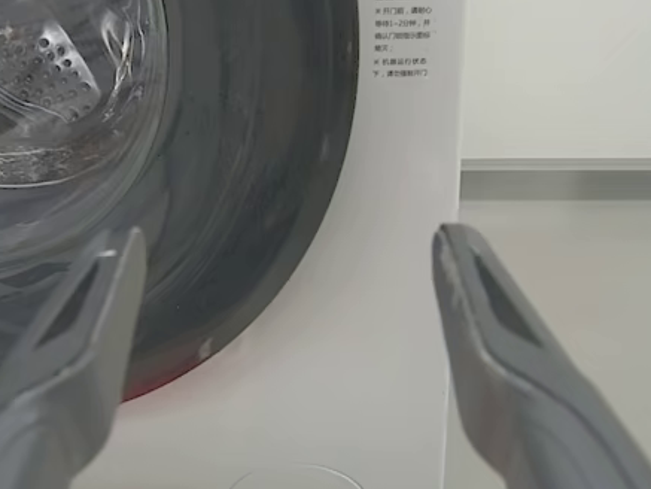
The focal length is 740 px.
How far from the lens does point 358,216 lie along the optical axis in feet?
1.340

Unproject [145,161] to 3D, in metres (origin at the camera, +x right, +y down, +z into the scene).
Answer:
(-0.097, -0.044, 0.388)

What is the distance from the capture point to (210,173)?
1.206 feet

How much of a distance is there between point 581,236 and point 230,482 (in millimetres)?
639

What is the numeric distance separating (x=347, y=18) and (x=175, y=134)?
0.364 feet

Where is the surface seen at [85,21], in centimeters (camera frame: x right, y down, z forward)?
(-13.4, -12.4, 39.4)

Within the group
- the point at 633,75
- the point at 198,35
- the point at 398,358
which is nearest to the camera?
the point at 198,35

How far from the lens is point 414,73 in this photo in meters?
0.366

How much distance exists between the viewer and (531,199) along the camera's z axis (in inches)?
42.18

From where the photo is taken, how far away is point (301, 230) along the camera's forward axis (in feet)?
1.211

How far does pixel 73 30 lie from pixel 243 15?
0.129m

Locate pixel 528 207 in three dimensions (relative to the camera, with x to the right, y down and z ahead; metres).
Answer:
(0.287, -0.053, 1.051)

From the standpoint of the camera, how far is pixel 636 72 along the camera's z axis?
0.949 meters

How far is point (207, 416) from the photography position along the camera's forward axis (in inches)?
19.29

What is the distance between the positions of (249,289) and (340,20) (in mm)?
151

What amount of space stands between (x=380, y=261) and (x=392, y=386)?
97mm

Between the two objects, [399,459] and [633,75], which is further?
[633,75]

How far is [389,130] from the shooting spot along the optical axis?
381 millimetres

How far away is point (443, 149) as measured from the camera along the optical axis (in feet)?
1.276

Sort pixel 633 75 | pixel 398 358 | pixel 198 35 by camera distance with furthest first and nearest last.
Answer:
pixel 633 75 > pixel 398 358 > pixel 198 35

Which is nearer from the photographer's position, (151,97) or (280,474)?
(151,97)

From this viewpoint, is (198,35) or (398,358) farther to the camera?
(398,358)

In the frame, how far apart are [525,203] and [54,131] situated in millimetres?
781
